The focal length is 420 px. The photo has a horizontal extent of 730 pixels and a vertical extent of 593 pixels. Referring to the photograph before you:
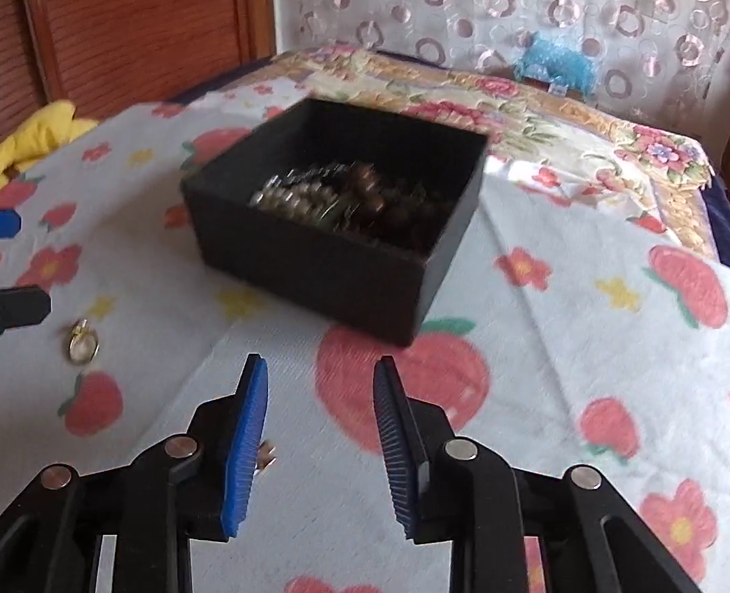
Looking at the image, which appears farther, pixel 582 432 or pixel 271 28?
pixel 271 28

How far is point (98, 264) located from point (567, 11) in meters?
2.055

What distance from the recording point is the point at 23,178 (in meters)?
0.300

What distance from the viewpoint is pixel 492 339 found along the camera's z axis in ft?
0.660

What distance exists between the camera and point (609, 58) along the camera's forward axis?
1.461m

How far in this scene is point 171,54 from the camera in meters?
0.915

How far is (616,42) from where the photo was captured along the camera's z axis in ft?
4.570

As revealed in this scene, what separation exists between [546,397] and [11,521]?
0.643 feet

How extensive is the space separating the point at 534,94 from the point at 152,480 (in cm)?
139.5

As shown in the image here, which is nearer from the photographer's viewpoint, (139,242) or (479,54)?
(139,242)

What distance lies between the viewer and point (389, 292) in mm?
172

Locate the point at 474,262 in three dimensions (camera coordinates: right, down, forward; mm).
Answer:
(64, -19, 238)

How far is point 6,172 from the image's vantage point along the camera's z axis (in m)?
0.454

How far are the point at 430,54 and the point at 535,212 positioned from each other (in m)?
1.933

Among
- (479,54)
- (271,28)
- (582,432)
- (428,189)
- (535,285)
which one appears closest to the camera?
(582,432)

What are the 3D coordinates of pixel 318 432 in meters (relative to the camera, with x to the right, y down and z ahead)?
(-0.018, 0.056, 0.166)

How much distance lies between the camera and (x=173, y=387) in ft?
0.572

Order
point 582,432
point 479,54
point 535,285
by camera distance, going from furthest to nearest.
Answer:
1. point 479,54
2. point 535,285
3. point 582,432

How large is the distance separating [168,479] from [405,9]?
2180 millimetres

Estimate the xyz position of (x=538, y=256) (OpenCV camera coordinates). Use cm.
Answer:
(10.8, -2.3, 24.4)

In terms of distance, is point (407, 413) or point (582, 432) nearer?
point (407, 413)

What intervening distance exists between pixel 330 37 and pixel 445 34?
0.636 m

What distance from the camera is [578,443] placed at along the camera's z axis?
0.162 metres
